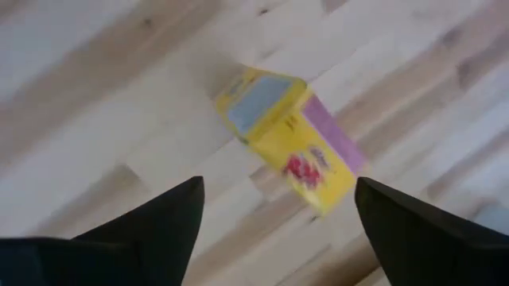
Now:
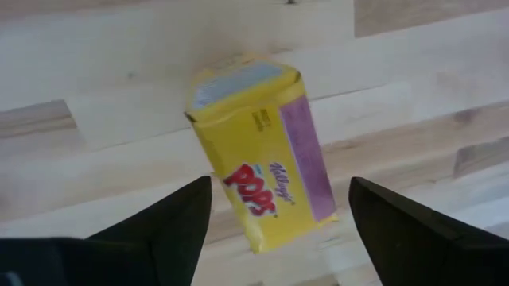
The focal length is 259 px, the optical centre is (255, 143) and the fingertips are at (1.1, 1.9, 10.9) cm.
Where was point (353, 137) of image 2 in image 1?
[358, 96]
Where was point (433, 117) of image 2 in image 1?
[423, 48]
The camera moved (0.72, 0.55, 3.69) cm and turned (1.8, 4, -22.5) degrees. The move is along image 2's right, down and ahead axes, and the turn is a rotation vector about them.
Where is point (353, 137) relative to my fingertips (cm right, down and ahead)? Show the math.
Same point in image 1: (358, 96)
Lens distortion: small
Corrected for the turn = (358, 96) rotated by (-1.8, -4, 22.5) degrees = (346, 143)
Shift in x = 346 − 353 = -7 px, too small to triangulate
Estimated depth ≈ 24.4 cm
Right of the camera = (x − centre x) × depth / focal length = (353 − 255) × 24.4 / 259 = 9.2 cm
Down from the camera = (y − centre y) × depth / focal length = (137 − 143) × 24.4 / 259 = -0.6 cm
Offset = (right, down, depth) − fingertips = (9.2, -0.6, 24.4) − (1.1, 1.9, 10.9) = (8.1, -2.5, 13.5) cm
If I closed now, would that point be between the fingertips? no
